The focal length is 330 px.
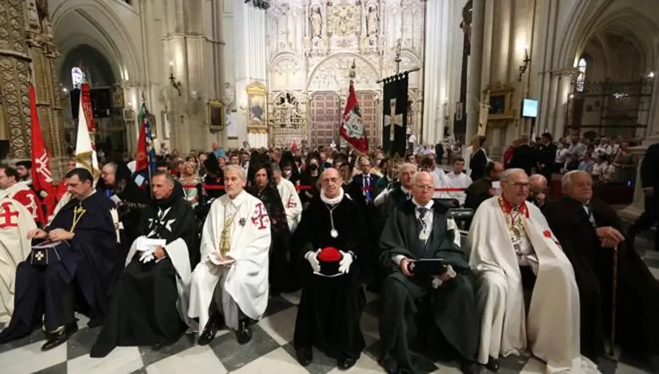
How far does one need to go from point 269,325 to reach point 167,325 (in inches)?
37.0

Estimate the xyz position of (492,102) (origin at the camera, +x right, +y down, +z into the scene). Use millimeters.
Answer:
(5403, -2794, 10969)

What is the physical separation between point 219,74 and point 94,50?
23.7 feet

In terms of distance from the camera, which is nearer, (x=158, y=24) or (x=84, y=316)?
(x=84, y=316)

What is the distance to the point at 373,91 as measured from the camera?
912 inches

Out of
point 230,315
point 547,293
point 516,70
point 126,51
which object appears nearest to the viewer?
point 547,293

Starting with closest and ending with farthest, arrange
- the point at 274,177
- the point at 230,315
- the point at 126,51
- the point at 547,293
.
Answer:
the point at 547,293, the point at 230,315, the point at 274,177, the point at 126,51

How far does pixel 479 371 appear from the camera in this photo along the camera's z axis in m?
2.58

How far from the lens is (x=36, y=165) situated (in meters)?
4.10

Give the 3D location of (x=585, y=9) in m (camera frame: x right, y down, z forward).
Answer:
(7.34, -5.09, 9.50)

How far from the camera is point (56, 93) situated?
7.16 metres

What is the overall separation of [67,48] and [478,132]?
17.6m

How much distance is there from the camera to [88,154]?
13.8ft

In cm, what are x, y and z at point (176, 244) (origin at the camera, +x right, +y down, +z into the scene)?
(-144, 54, 311)

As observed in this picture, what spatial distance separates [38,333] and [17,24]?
20.1 ft

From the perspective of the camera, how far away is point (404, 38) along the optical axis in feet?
73.5

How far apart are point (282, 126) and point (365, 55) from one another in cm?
754

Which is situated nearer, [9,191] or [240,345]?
[240,345]

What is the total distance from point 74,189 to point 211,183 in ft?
9.63

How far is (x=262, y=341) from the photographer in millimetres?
3041

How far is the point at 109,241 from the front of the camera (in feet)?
10.8

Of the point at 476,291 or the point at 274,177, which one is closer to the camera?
the point at 476,291

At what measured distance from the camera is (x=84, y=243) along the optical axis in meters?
3.15
